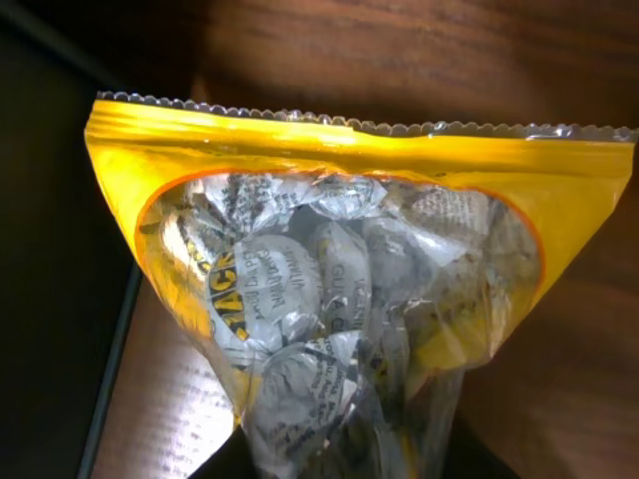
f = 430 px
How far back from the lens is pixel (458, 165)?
Approx. 9.8 centimeters

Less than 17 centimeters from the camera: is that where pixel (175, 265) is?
Yep

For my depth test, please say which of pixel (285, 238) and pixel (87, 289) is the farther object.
Pixel (87, 289)

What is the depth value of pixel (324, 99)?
Approx. 12.4 centimeters

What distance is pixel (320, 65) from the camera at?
Approx. 12.5 centimeters

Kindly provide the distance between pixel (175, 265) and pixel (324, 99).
Approx. 6.4 centimeters

